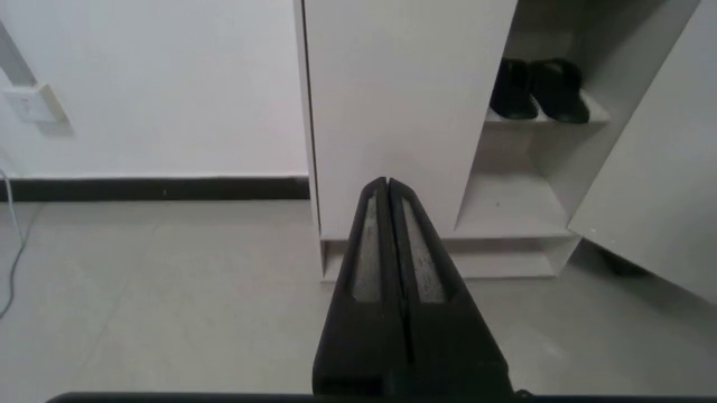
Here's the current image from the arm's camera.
Seen from the camera, the surface at x=569, y=129 lies at a depth of 68.4 cm.
Given the surface at x=187, y=348 and the surface at x=295, y=227, the farther one from the lens is the surface at x=295, y=227.
Of the surface at x=299, y=153 and the surface at x=175, y=363, the one farther from the camera is the surface at x=299, y=153.
From the look of it, the surface at x=570, y=160 is 68.4 cm from the camera.
In the real scene, the surface at x=299, y=153 and the surface at x=175, y=363 are separated by 47.0 cm, point to point.
